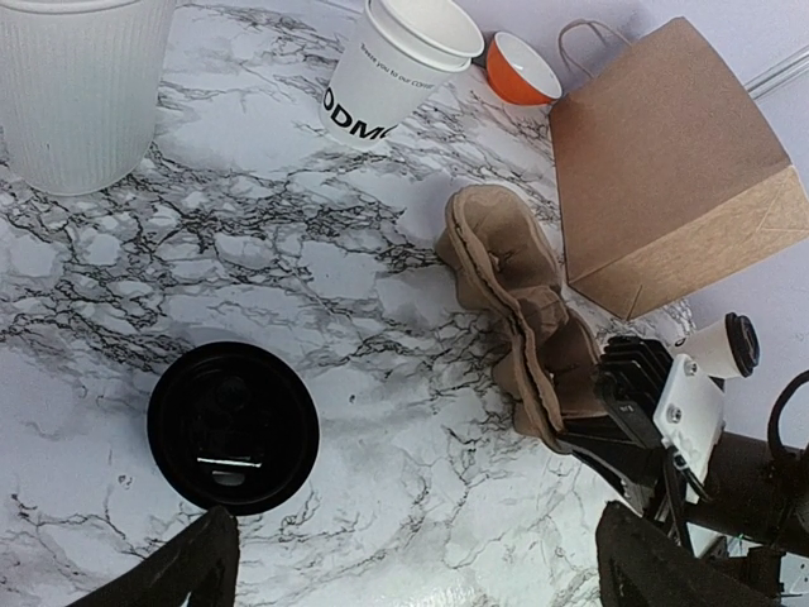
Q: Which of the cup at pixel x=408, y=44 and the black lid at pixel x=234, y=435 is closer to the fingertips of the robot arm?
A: The black lid is the nearer one.
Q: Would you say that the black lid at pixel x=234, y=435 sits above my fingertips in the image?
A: Yes.
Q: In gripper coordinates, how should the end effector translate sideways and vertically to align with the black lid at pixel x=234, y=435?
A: Move 9.7 cm left and 6.0 cm down.
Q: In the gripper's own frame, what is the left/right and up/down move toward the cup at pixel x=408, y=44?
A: You'd move 0.4 cm left and 14.3 cm up.
